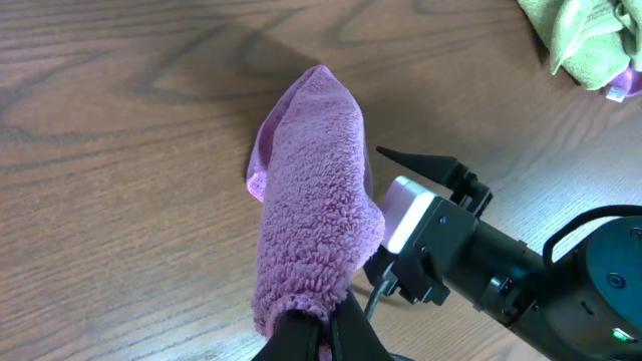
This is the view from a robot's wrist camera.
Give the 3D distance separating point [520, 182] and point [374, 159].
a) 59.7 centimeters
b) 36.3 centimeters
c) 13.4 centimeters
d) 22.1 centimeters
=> d) 22.1 centimeters
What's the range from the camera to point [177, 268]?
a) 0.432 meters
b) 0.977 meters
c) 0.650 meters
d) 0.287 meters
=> d) 0.287 meters
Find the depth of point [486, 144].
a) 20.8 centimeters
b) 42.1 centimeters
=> b) 42.1 centimeters
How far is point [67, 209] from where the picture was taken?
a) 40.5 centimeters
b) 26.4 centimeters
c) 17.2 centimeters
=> b) 26.4 centimeters
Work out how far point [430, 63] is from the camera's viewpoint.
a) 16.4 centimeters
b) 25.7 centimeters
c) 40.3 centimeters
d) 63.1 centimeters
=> c) 40.3 centimeters
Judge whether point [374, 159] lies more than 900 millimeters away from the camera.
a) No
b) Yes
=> a) No
